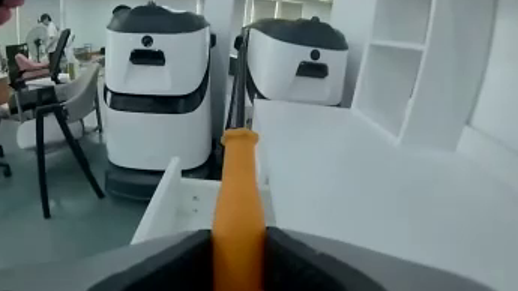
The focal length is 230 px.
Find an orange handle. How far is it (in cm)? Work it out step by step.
Location: (237, 228)
Edge pixels: (212, 230), (265, 230)
Size in pixels = 265 - 212 = 53 px
True size: about 2.5 cm
Distance from the camera = focal length * true size / size in pixels = 230 * 2.5 / 53 = 10.8 cm
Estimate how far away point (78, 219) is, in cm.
104.1
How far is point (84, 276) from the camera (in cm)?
5.5
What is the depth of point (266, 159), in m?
0.432
